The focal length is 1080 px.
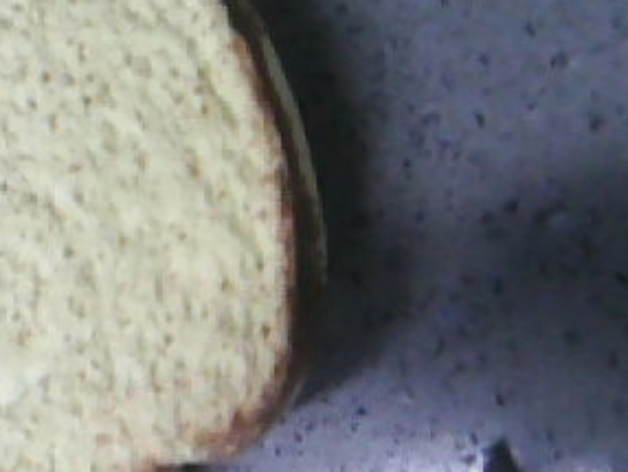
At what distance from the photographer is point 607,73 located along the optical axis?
0.637 ft

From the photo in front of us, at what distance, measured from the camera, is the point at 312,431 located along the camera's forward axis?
0.21 m

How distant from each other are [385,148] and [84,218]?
0.06 m

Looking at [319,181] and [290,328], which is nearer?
[290,328]

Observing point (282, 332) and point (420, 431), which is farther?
point (420, 431)

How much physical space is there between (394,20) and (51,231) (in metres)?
0.07

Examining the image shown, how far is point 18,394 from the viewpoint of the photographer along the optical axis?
0.20 meters

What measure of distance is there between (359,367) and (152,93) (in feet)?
0.22

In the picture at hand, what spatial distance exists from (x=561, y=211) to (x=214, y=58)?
0.07m

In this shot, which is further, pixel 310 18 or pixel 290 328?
pixel 310 18

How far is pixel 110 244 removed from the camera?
0.631 feet

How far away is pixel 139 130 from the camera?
19.1 cm

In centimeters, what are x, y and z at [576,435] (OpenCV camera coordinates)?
(4.5, 3.5, 19.5)

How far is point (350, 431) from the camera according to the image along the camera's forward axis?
0.691 feet

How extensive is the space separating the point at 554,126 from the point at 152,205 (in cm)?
7.2

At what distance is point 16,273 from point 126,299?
0.080 ft

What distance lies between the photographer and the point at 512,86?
0.20 m

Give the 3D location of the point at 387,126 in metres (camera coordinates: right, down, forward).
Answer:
(0.014, -0.021, 0.208)

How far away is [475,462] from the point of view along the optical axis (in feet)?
0.66

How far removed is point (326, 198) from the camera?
0.699ft

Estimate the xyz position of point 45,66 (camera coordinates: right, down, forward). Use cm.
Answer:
(-5.0, -3.1, 19.7)
